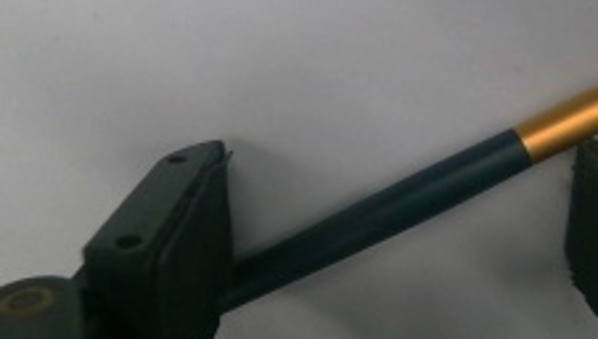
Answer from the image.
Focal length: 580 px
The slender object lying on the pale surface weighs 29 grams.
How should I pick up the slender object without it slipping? Grip it gently around the middle.
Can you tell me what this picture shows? A slim, dark stick-like object with a gold-coloured end lies on a pale surface, with black gripper fingers on either side.
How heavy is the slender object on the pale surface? 29 grams
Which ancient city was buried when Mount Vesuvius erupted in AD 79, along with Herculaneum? Pompeii
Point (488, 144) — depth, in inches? The depth of point (488, 144) is 3.8 inches.
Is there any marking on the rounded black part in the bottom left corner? Yes, it has a dull yellowish-brown ring on it.
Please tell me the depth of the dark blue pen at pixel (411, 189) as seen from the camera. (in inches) The camera depth at the dark blue pen at pixel (411, 189) is 3.9 inches.
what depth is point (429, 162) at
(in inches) In camera coordinates, point (429, 162) has a depth of 3.9 inches.
